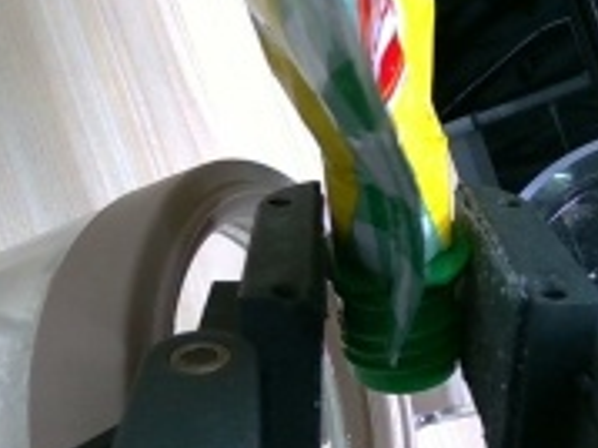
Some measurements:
The jar @ x=51, y=362 appears at a camera distance of 0.093 m.
The camera is separated from point x=539, y=78 by 1.885 m.
Of the two, point x=506, y=172 and point x=569, y=269, the farther is point x=506, y=172.
Point x=145, y=212 lies at roughly 0.103 m from the camera.
From the look of it, point x=452, y=339 is 0.090 m from the camera.
